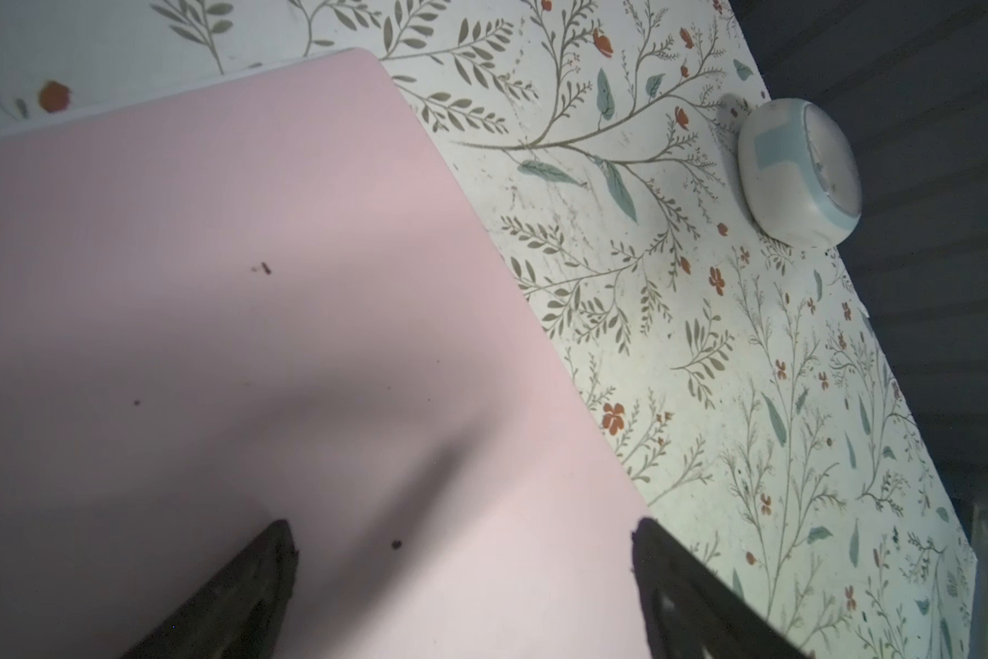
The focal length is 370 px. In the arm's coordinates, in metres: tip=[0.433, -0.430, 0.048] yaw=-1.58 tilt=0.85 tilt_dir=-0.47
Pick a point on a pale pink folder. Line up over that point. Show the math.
Pale pink folder: pixel (173, 396)
Spot straight below the gripper: (423, 524)
Gap right in the image: about -0.067 m
Gap up in the image: about 0.033 m
Image right, in the arm's axes = (cos(yaw), sin(yaw)) = (cos(-1.58), sin(-1.58)) = (-0.009, -1.000)
Image up, in the arm's axes = (-sin(yaw), cos(yaw)) = (1.000, -0.009)
Move = gap right * image right + gap up * image up = -0.067 * (-0.009, -1.000) + 0.033 * (1.000, -0.009) = (0.034, 0.067) m
Goal = tip + move = (0.433, -0.430) + (0.034, 0.067) = (0.467, -0.363) m
Distance to move = sqrt(0.034^2 + 0.067^2) = 0.075 m
Lined up already (within 0.02 m)? 0.075 >= 0.02, so no
